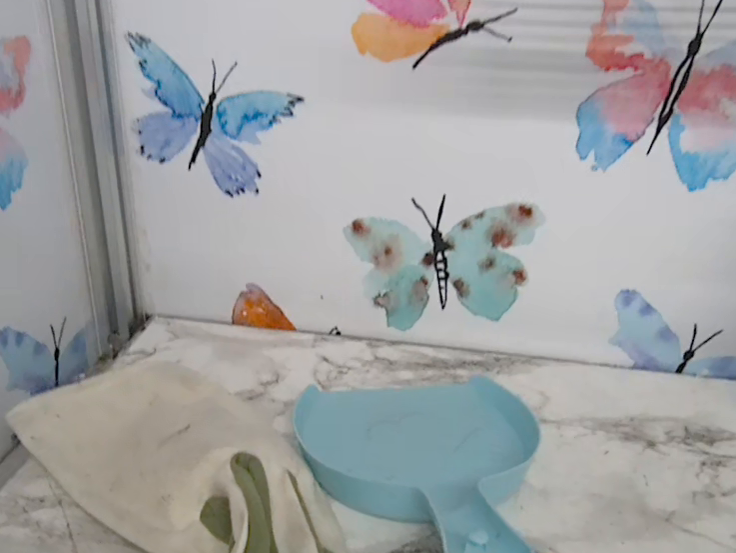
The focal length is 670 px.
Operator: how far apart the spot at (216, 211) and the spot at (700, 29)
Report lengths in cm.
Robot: 36.1 centimetres
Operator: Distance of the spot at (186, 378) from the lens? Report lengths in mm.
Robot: 441 millimetres
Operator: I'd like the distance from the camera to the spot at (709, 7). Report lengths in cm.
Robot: 45.5 centimetres
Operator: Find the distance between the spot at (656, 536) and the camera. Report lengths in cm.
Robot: 34.9 centimetres
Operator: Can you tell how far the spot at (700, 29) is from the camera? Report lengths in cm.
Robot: 45.9 centimetres
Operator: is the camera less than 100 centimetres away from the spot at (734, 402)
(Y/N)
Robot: Y
